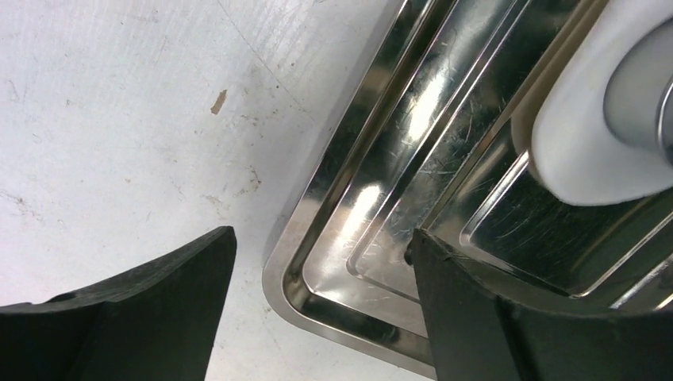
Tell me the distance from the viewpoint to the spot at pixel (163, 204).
0.179 m

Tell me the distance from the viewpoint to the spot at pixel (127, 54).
0.147 m

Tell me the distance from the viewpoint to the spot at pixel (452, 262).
0.101 m

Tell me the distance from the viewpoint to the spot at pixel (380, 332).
0.211 m

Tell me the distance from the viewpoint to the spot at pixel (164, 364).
0.090 m

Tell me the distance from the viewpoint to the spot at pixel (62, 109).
0.158 m

